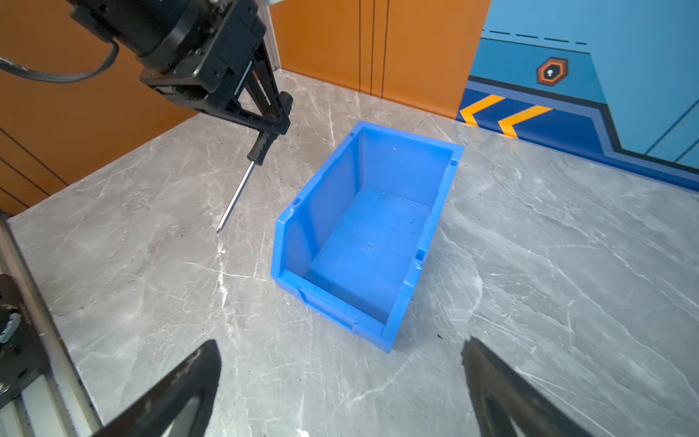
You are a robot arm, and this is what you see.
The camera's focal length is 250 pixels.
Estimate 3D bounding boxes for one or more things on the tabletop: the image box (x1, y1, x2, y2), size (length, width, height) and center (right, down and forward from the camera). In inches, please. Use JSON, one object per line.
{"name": "blue plastic bin", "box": [271, 122, 463, 353], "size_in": [9.4, 5.9, 4.4], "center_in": [1.1, 0.3, 12.7]}

